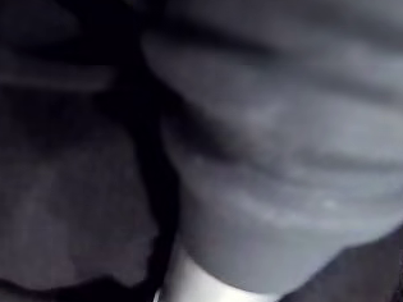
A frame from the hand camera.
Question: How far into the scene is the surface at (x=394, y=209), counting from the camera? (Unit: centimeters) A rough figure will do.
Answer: 7 centimeters

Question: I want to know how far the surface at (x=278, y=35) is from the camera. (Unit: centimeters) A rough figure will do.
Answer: 5 centimeters

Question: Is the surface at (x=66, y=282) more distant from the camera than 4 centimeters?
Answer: Yes

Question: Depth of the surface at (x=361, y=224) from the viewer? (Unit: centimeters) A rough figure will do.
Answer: 6 centimeters

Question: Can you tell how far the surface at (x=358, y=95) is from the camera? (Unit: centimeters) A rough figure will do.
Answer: 5 centimeters

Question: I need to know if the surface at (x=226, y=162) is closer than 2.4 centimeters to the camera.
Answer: No

